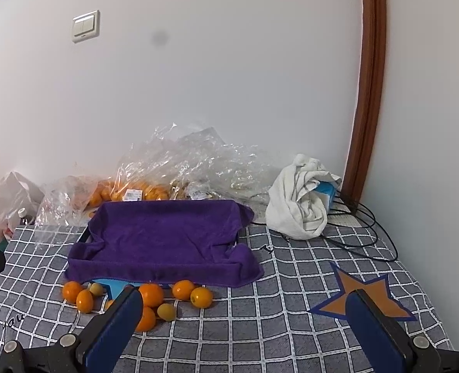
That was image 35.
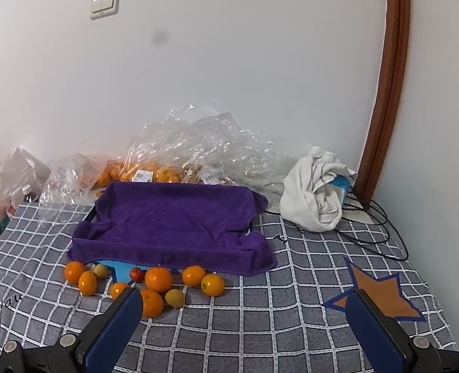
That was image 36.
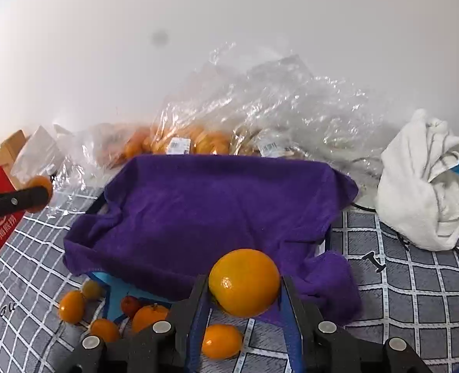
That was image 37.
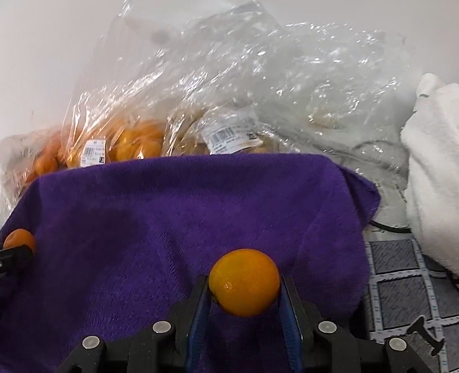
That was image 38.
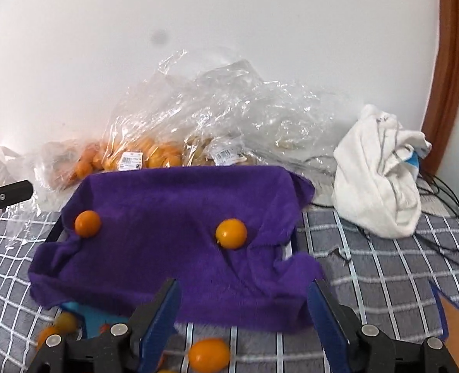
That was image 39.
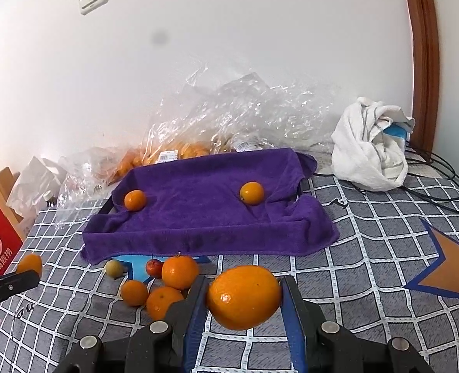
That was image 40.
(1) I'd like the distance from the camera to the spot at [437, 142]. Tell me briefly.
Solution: The camera sees the spot at [437, 142] at a depth of 435 millimetres.
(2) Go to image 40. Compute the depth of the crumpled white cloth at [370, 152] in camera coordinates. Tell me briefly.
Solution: The crumpled white cloth at [370, 152] is at a depth of 310 millimetres.
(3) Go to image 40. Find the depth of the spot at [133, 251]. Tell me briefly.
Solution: The spot at [133, 251] is at a depth of 304 millimetres.
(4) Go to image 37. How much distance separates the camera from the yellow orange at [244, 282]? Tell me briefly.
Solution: The yellow orange at [244, 282] is at a depth of 98 millimetres.
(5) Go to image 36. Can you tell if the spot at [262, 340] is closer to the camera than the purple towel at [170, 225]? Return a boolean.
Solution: True
